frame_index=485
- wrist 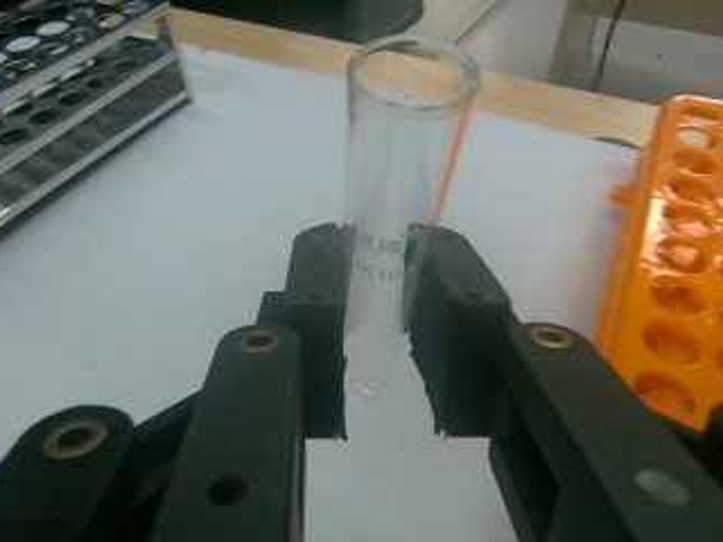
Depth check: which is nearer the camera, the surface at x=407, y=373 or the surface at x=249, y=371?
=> surface at x=249, y=371
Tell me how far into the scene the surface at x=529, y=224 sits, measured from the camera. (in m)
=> 0.279
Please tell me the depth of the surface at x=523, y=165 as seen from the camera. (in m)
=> 0.315
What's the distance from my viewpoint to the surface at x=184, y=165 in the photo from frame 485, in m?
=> 0.322
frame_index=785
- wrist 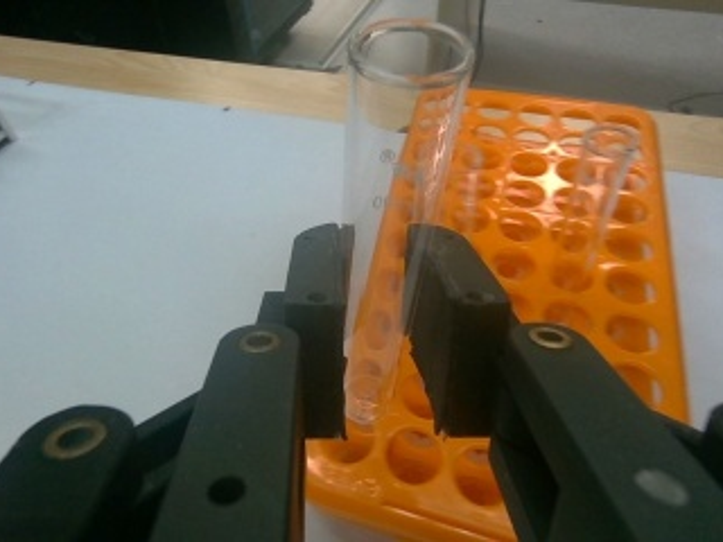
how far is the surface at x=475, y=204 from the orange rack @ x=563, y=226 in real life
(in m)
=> 0.040
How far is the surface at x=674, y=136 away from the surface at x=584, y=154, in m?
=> 0.172
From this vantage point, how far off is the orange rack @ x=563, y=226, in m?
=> 0.221
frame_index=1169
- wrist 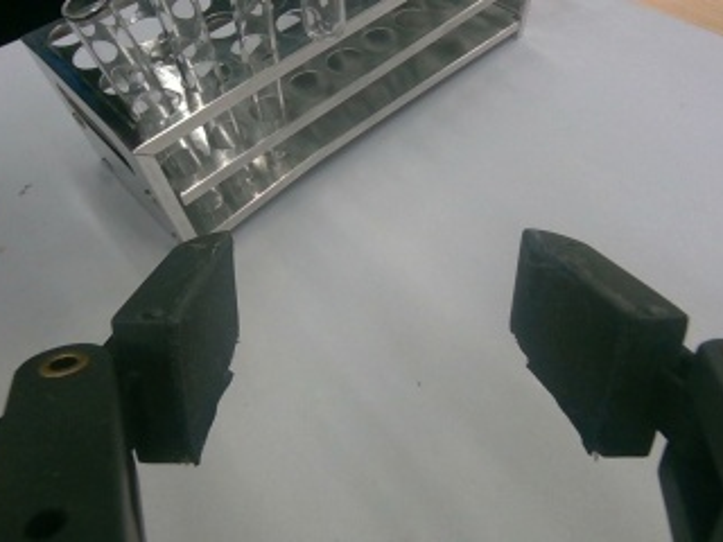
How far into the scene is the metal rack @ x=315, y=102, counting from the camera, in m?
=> 0.219
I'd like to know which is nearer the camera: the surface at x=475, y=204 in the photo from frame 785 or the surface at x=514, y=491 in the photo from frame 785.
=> surface at x=514, y=491 in the photo from frame 785
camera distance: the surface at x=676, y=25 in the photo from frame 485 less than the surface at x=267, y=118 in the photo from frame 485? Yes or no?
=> no
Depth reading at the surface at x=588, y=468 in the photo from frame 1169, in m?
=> 0.172
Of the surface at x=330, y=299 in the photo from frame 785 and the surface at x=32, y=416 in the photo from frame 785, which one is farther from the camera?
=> surface at x=32, y=416 in the photo from frame 785
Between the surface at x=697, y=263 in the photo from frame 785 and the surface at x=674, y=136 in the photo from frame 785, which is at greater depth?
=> surface at x=674, y=136 in the photo from frame 785
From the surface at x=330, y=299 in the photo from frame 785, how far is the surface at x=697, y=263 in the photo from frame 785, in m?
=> 0.266
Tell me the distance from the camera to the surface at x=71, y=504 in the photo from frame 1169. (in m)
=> 0.048
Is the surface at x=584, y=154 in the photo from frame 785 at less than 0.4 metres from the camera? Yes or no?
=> yes
